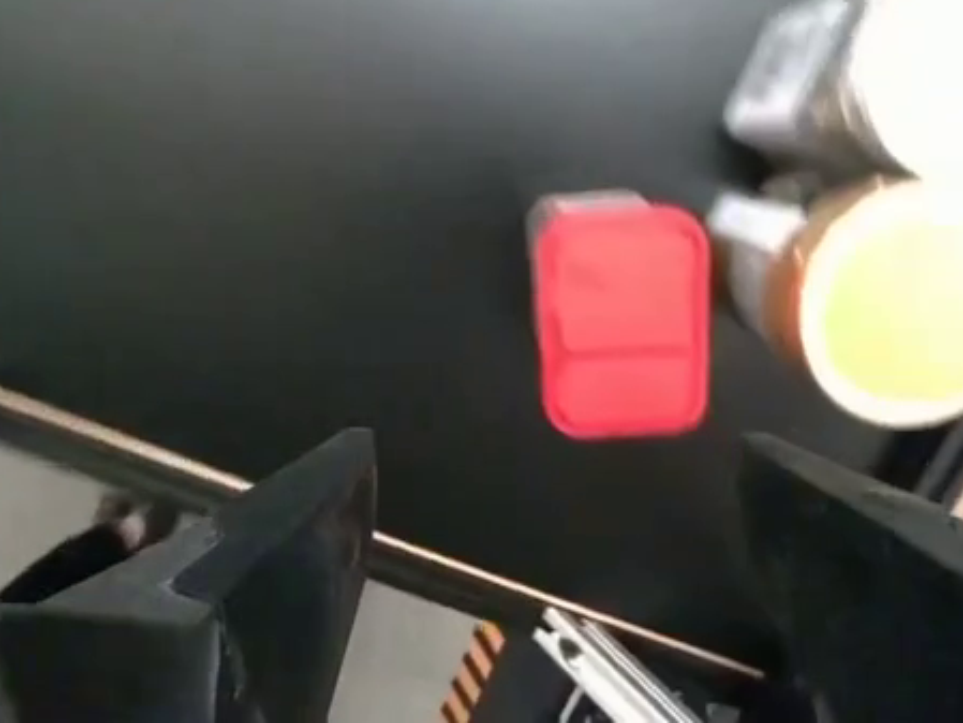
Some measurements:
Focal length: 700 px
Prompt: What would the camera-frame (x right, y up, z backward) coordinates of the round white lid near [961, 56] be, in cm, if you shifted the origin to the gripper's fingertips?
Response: 9.6, 8.3, -4.6

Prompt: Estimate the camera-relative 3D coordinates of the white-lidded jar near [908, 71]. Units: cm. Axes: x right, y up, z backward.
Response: 9.6, 6.2, -15.8

